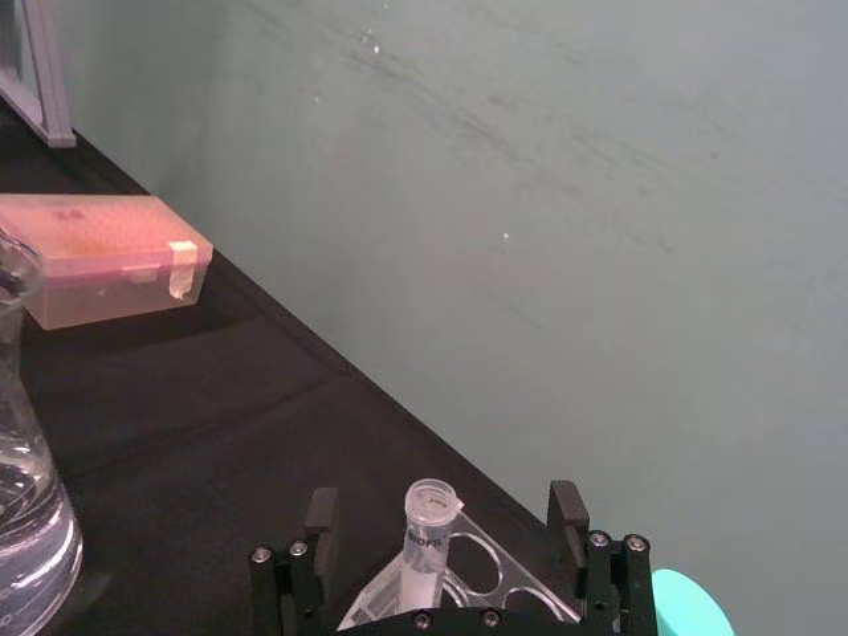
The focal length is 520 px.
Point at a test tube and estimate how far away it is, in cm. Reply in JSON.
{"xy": [433, 506], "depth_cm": 18.2}
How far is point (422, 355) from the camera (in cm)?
84.0
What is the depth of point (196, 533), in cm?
27.1
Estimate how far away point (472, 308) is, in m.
0.773
